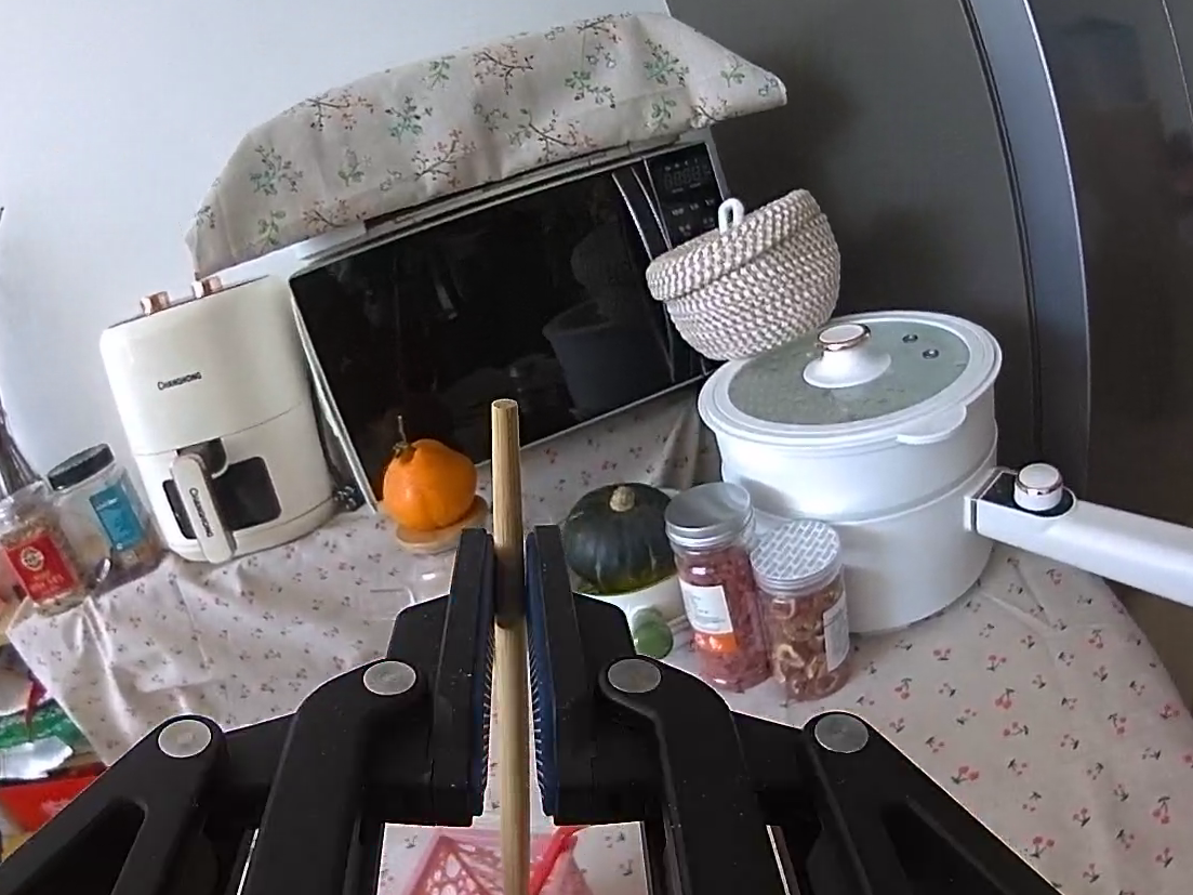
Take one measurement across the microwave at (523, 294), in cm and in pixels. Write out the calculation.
True size ≈ 26.0 cm
Edge pixels: (486, 186), (569, 430)
Size in pixels = √((569 - 486)² + (430 - 186)²) = 258 px
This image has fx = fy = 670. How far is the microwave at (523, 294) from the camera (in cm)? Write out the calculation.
Distance = focal length × true size / size in pixels = 670 × 26.0 / 258 = 67.5 cm
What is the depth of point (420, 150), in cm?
57.7
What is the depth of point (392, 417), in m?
0.644
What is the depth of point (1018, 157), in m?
0.442
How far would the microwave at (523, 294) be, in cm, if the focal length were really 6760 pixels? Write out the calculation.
Distance = focal length × true size / size in pixels = 6760 × 26.0 / 258 = 681.2 cm
